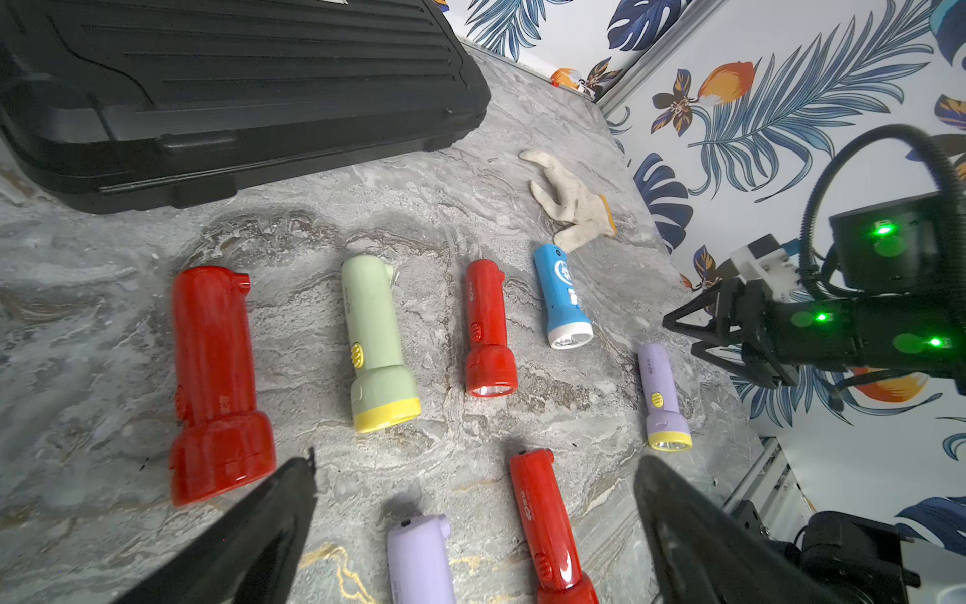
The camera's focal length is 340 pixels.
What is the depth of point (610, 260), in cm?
53.2
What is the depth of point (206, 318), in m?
0.20
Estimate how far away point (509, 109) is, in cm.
53.8
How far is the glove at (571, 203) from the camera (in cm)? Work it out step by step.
True size ≈ 13.2 cm
Edge pixels: (550, 155), (589, 241)
Apparent size = √((589 − 550)² + (241 − 155)²) = 94 px
Depth = focal length × true size / apparent size = 340 × 13.2 / 94 = 47.7 cm
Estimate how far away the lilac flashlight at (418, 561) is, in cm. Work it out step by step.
True size ≈ 3.7 cm
Edge pixels: (388, 564), (448, 559)
Apparent size = √((448 − 388)² + (564 − 559)²) = 60 px
Depth = focal length × true size / apparent size = 340 × 3.7 / 60 = 21.0 cm
